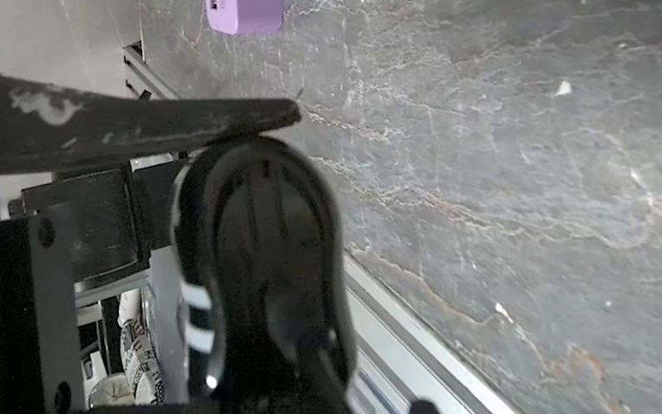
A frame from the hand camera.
please estimate depth for pixel (627, 376)
Reply in plain English. Around 205 millimetres.
From this vantage point, how far off is pixel (157, 8)? Reply in plain English. 562 millimetres.
Can you tell how far pixel (313, 27) is from the camera? Reply in plain English. Looks like 316 millimetres.
